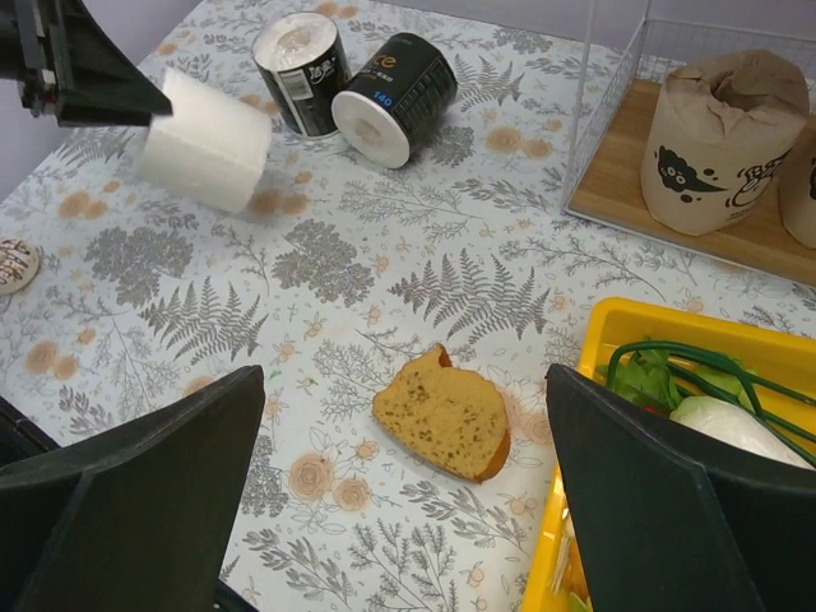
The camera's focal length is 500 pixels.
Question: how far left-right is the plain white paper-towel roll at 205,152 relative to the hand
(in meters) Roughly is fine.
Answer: 0.18 m to the left.

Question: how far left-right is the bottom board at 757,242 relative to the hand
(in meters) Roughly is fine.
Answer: 0.31 m to the right.

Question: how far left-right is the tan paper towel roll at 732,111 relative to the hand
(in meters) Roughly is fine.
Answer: 0.24 m to the right.

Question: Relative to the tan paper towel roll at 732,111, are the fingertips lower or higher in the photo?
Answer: Lower.

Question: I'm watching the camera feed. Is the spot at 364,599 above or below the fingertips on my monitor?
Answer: Below.

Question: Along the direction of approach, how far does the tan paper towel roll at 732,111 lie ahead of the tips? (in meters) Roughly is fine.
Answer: About 0.27 m.

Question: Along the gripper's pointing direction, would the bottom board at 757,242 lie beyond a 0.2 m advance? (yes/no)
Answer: Yes.

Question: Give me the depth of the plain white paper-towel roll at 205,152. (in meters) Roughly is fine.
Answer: About 0.45 m.

